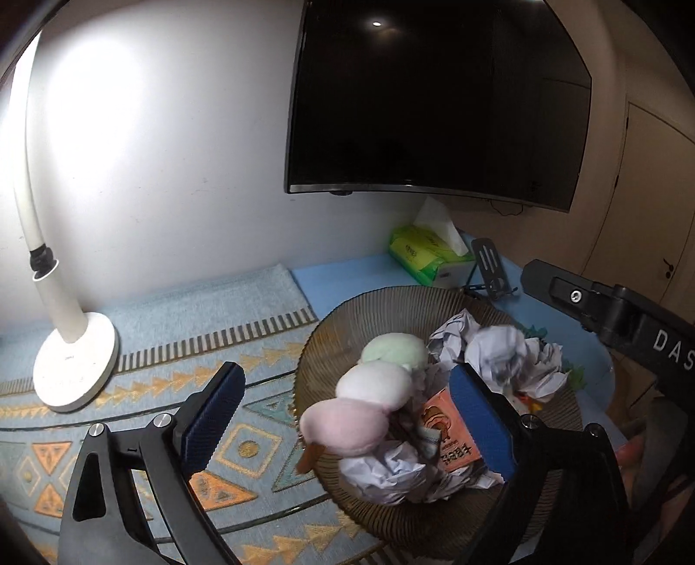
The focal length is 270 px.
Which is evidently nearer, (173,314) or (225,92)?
(225,92)

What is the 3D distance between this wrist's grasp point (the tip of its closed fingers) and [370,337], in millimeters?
118

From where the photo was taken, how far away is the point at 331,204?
38.5cm

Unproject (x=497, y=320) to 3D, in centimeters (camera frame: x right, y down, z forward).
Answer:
(17.1, 3.4, 26.4)

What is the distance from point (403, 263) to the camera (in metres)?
0.457

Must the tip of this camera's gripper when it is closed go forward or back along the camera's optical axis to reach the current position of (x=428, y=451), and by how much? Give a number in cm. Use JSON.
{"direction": "forward", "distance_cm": 2.1}

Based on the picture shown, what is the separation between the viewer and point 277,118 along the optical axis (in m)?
0.274

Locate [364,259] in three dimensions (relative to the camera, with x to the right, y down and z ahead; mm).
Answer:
(35, -53, 465)

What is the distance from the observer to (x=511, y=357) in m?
0.167

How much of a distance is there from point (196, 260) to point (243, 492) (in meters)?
0.290

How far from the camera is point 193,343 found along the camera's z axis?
0.268 m

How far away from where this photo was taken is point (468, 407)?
8.9cm

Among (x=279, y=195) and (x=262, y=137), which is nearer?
(x=262, y=137)

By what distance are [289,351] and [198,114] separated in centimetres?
29.7

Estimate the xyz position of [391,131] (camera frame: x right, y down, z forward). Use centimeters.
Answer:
(4.9, -16.7, 24.2)

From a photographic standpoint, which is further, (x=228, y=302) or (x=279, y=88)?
(x=228, y=302)

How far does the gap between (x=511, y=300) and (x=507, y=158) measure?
9.45 inches

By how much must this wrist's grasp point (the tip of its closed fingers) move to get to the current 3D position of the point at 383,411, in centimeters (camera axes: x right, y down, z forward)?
(2.1, 3.1, 0.3)

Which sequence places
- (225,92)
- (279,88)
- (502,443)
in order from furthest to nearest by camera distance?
(279,88), (225,92), (502,443)

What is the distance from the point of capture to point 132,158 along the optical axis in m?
0.208

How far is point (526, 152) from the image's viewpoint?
36.9 centimetres

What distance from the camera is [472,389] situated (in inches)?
3.45

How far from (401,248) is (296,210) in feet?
0.640

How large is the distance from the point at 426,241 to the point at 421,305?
0.190 meters

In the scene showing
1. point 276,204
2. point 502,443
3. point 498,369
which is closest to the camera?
point 502,443

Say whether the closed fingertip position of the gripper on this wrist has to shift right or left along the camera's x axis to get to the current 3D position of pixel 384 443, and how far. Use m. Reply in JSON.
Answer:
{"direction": "right", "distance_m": 0.023}

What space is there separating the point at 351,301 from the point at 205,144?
25.0 centimetres
